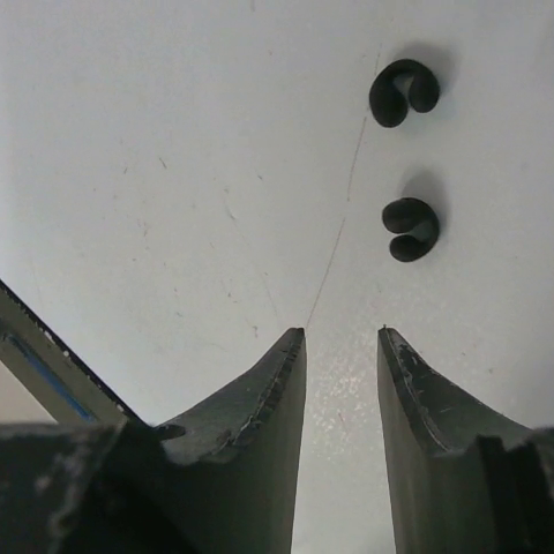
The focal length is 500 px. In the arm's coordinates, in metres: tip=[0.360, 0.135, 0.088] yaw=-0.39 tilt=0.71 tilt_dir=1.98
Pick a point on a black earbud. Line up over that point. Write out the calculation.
Black earbud: pixel (388, 104)
Where the gripper would land: (439, 257)
Gap right in the image ≈ -0.021 m
Gap up in the image ≈ 0.062 m
Image right, in the arm's axes = (cos(yaw), sin(yaw)) = (cos(-0.39), sin(-0.39)) = (0.925, -0.380)
Image up, in the arm's axes = (-sin(yaw), cos(yaw)) = (0.380, 0.925)
Move = gap right × image right + gap up × image up = -0.021 × (0.925, -0.380) + 0.062 × (0.380, 0.925) = (0.004, 0.065) m
Target = tip + move = (0.360, 0.135) + (0.004, 0.065) = (0.364, 0.200) m
Distance to move = √(0.004² + 0.065²) = 0.065 m
Already lined up (within 0.02 m)? 0.065 ≥ 0.02, so no
